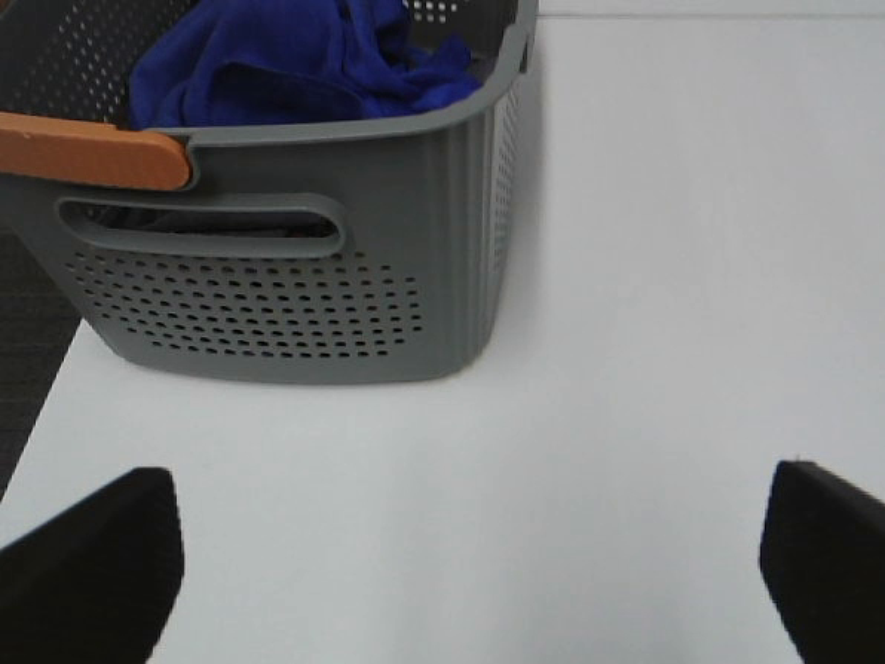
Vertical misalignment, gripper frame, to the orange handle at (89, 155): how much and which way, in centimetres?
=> 3.4 centimeters up
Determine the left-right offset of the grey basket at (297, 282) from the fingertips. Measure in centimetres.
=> 7.9 centimeters left
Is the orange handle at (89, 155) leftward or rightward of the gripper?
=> left
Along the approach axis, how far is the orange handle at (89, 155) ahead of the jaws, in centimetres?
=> roughly 17.5 centimeters
